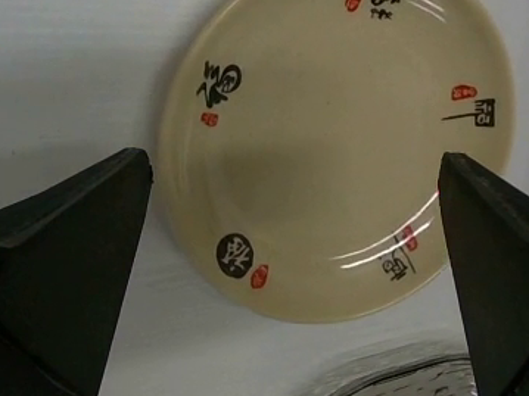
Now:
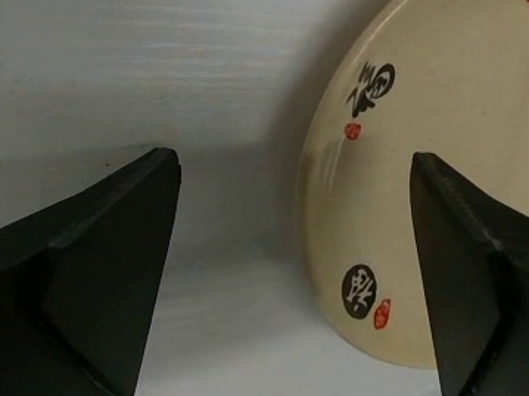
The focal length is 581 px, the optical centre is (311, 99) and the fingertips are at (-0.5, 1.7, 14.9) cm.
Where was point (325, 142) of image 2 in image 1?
[183, 128]
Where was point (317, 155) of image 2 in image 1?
[176, 139]
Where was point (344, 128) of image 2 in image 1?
[200, 117]
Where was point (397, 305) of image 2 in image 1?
[275, 270]
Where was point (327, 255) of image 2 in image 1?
[197, 223]
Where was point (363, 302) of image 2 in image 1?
[239, 265]
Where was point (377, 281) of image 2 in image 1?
[254, 249]
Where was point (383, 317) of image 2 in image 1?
[261, 279]
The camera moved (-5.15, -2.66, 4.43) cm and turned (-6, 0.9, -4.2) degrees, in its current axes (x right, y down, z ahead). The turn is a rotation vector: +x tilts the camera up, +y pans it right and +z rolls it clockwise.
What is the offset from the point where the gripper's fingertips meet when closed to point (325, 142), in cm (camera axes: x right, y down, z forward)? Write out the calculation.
Match in image 1: (183, 128)
Lens distortion: small
With the camera's turn undone = (183, 128) rotated by (6, -0.9, 4.2) degrees = (174, 57)
Shift in x = 174 − 325 = -151 px
Pixels from centre = 174 − 311 = -137 px
Depth = (focal length × move right − pixels from centre × move ahead) ÷ shift = (581 × (-5.15) − (-137) × 4.43) ÷ (-151) = (-2992.15 − (-606.91)) ÷ (-151) = -2385.24 ÷ (-151) = 15.8 cm
Right of the camera = (x − centre x) × depth ÷ focal length = (325 − 311) × 15.8 ÷ 581 = 0.4 cm
Down from the camera = (y − centre y) × depth ÷ focal length = (142 − 99) × 15.8 ÷ 581 = 1.2 cm
Offset = (right, down, depth) − fingertips = (0.4, 1.2, 15.8) − (-0.5, 1.7, 14.9) = (0.9, -0.5, 0.9) cm
Is that point where the fingertips would close? maybe
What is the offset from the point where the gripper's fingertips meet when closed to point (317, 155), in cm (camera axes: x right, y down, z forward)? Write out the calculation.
Match in image 1: (176, 139)
Lens distortion: small
With the camera's turn undone = (176, 139) rotated by (6, -0.9, 4.2) degrees = (166, 68)
Shift in x = 166 − 317 = -151 px
Pixels from centre = 166 − 311 = -145 px
Depth = (focal length × move right − pixels from centre × move ahead) ÷ shift = (581 × (-5.15) − (-145) × 4.43) ÷ (-151) = (-2992.15 − (-642.35)) ÷ (-151) = -2349.8 ÷ (-151) = 15.6 cm
Right of the camera = (x − centre x) × depth ÷ focal length = (317 − 311) × 15.6 ÷ 581 = 0.2 cm
Down from the camera = (y − centre y) × depth ÷ focal length = (155 − 99) × 15.6 ÷ 581 = 1.5 cm
Offset = (right, down, depth) − fingertips = (0.2, 1.5, 15.6) − (-0.5, 1.7, 14.9) = (0.7, -0.2, 0.7) cm
Is that point where the fingertips would close? maybe
